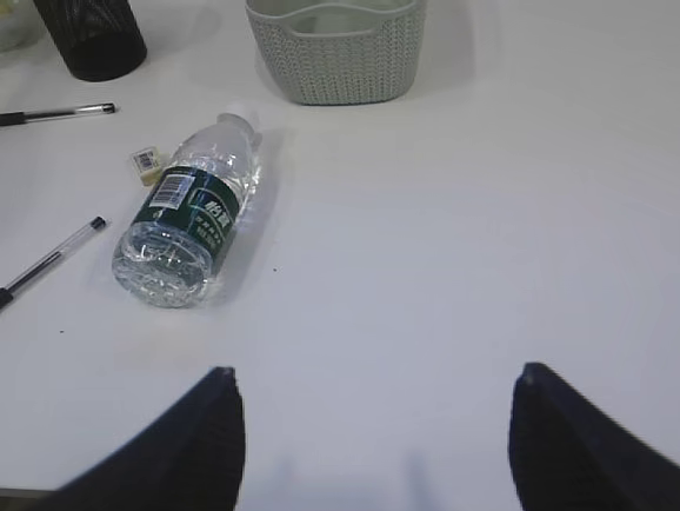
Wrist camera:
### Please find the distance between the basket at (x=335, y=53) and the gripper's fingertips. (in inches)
16.0 inches

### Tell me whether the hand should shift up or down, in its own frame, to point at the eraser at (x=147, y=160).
Down

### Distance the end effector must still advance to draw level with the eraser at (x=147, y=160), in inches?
14.9 inches

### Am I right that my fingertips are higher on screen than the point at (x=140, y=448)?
Yes

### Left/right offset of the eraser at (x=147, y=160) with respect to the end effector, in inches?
Left: 7.1 inches

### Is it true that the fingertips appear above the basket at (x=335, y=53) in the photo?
No

